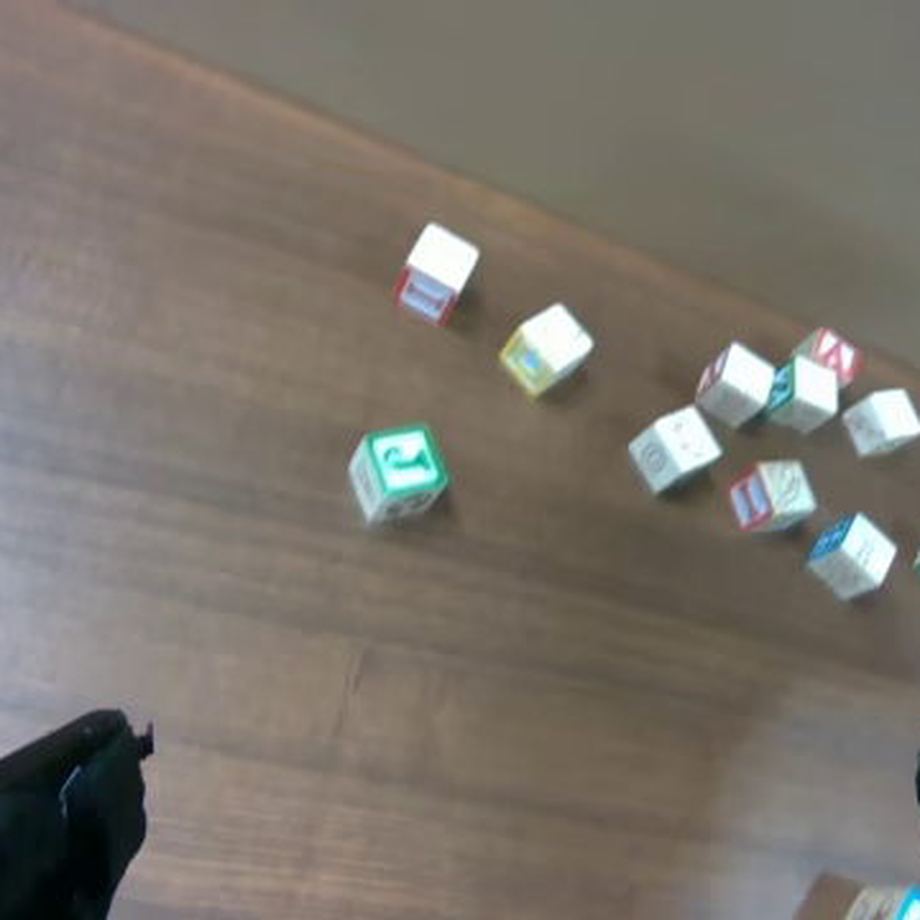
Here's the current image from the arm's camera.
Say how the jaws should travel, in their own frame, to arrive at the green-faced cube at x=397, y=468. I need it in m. Left by 0.063 m, down by 0.084 m, forward by 0.241 m
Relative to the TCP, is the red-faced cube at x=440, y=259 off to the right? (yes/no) No
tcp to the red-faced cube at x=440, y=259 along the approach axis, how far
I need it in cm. 33.9 cm
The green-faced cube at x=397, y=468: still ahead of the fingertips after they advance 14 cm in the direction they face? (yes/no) Yes
